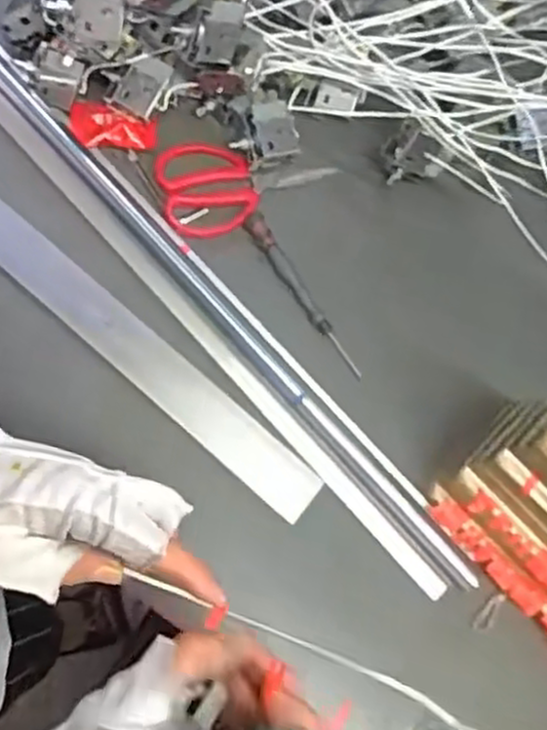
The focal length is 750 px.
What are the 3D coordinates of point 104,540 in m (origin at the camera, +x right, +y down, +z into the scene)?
(-0.075, 0.075, 0.331)

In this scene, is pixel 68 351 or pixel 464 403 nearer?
pixel 68 351

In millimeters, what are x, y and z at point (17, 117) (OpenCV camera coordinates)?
(-200, -194, 548)

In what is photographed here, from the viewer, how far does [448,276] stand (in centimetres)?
61.7

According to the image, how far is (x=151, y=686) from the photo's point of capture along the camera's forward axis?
0.31 meters

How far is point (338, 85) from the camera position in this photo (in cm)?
58.3

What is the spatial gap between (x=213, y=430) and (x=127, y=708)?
0.25 metres

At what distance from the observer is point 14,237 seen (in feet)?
1.75

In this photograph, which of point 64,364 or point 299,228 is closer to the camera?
point 64,364

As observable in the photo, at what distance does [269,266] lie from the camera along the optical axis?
0.58 m

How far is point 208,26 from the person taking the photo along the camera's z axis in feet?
1.63

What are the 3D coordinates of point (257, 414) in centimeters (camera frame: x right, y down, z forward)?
(-1.4, 3.2, 54.2)

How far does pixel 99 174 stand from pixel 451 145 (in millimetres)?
260

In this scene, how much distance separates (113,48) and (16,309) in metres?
0.20

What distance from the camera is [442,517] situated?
546mm

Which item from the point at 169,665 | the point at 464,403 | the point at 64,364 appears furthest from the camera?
the point at 464,403

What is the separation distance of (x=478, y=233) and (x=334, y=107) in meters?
0.15

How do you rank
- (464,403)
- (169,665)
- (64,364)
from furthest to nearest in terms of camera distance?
(464,403) → (64,364) → (169,665)

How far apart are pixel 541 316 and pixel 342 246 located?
0.508 feet

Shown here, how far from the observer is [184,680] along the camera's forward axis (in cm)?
31.4

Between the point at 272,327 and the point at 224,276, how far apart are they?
5.3cm

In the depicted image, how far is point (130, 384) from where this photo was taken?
0.53 metres

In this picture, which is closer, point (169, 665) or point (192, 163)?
point (169, 665)
